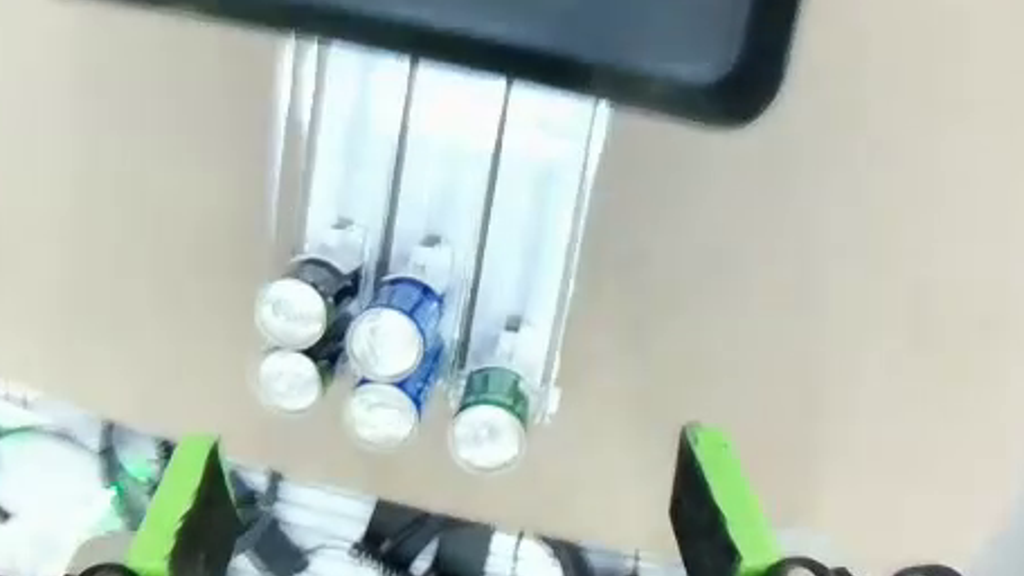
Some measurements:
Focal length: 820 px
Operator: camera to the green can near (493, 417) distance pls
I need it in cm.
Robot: 52.6 centimetres
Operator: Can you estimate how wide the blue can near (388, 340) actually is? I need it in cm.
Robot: 4.9 centimetres
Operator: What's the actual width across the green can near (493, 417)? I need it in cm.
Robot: 4.9 centimetres
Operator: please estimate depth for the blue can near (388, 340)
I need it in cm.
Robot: 52.9 centimetres
